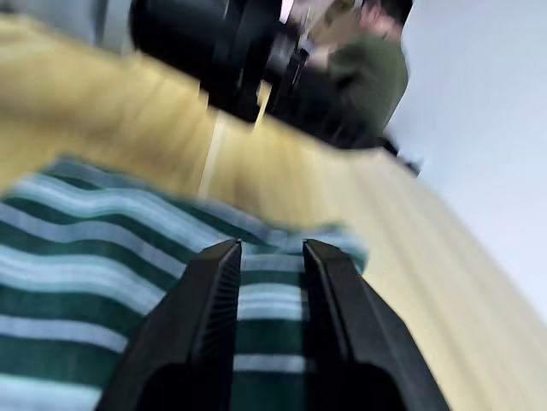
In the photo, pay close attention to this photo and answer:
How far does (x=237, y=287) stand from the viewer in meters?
0.088

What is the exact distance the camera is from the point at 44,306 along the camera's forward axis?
8.9 centimetres

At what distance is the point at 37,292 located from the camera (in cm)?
9.0

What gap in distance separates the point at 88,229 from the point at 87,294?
0.030 meters

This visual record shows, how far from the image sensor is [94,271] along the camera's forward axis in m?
0.104

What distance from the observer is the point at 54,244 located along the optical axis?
0.104 metres

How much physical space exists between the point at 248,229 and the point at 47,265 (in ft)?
0.338

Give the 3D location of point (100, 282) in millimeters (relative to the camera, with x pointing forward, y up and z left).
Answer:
(103, -25, 68)

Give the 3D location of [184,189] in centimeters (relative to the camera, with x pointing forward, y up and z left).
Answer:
(17.7, 2.1, 6.1)

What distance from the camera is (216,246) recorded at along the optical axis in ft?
0.308

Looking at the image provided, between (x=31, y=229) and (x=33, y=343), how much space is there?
0.150 feet

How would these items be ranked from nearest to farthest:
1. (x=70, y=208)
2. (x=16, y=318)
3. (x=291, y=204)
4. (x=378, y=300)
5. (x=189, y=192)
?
(x=378, y=300) → (x=16, y=318) → (x=70, y=208) → (x=189, y=192) → (x=291, y=204)

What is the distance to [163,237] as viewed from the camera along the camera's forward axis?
0.129m

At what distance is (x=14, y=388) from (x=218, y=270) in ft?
0.238

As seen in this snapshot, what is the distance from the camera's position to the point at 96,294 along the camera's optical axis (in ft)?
0.327

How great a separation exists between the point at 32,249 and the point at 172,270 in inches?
2.03

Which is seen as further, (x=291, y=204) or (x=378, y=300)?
(x=291, y=204)

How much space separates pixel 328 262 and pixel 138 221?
9.6 centimetres

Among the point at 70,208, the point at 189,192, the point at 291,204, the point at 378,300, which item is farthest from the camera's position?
the point at 291,204

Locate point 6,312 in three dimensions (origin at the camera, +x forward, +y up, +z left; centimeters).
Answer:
(8.4, -3.0, 8.8)

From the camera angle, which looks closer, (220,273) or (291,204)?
(220,273)

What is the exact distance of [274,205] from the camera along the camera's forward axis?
0.772 ft

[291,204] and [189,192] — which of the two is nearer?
[189,192]
